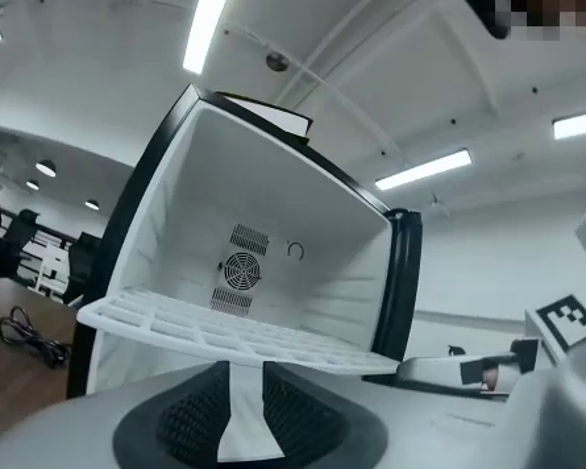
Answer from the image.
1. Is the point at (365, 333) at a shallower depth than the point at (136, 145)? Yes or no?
yes
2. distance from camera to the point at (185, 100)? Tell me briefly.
Roughly 19.2 centimetres.
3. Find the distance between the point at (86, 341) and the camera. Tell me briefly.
Roughly 9.5 centimetres.
